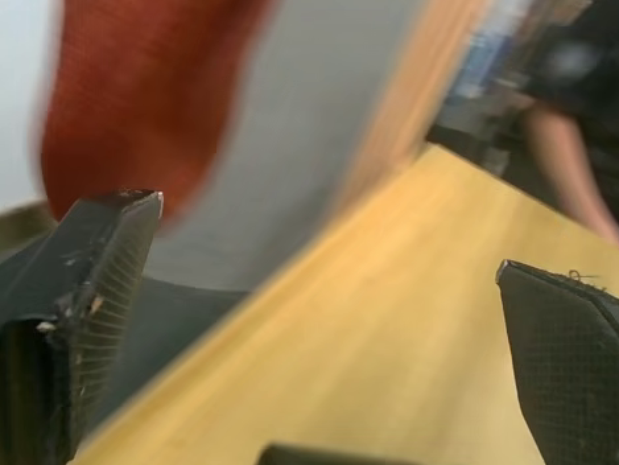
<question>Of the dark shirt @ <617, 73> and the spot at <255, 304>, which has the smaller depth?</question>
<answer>the spot at <255, 304></answer>
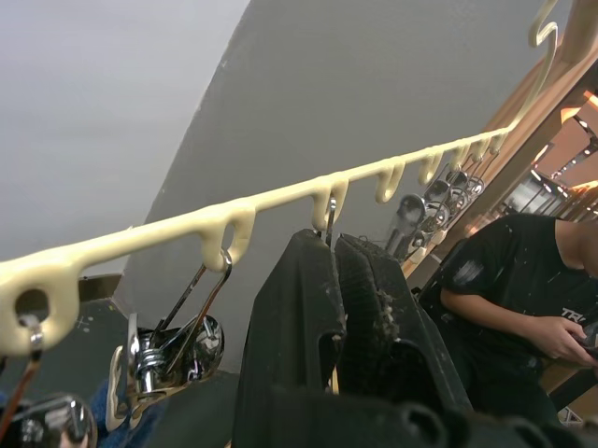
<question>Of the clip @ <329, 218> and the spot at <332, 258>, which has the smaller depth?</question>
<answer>the spot at <332, 258></answer>
